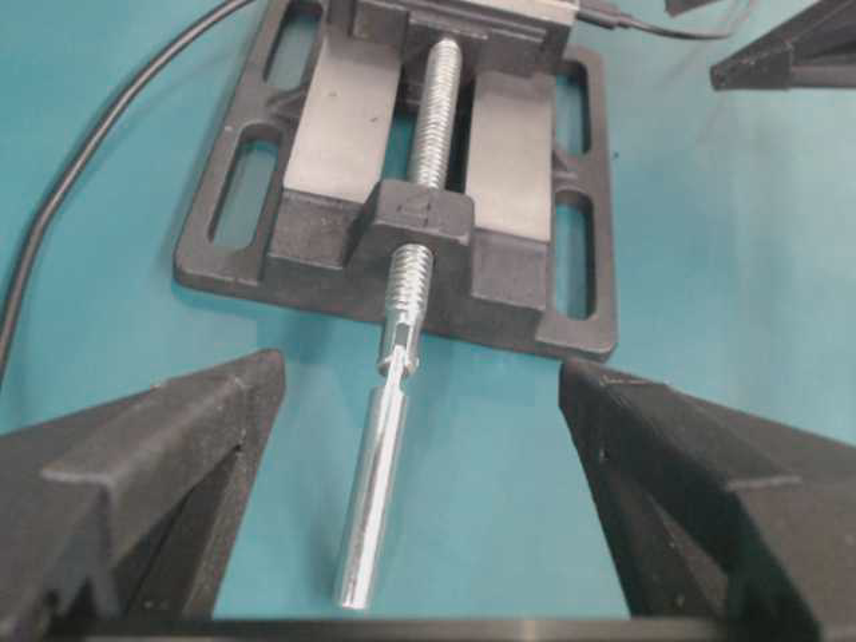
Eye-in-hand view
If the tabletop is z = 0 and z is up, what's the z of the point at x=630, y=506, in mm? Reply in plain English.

Its height is 154 millimetres.

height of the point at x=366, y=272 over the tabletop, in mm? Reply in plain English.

It's 28 millimetres up.

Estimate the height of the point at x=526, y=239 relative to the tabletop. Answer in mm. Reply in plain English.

It's 29 millimetres up.

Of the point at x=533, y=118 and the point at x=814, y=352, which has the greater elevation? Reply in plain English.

It's the point at x=533, y=118.

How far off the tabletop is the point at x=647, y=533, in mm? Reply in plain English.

It's 155 millimetres up.

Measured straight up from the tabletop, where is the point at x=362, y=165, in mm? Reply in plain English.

Its height is 29 millimetres.

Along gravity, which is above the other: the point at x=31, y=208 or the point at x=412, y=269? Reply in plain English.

It's the point at x=412, y=269.

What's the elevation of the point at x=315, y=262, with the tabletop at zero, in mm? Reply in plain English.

Its height is 27 millimetres.

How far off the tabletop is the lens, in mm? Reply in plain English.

The camera is at 250 millimetres.

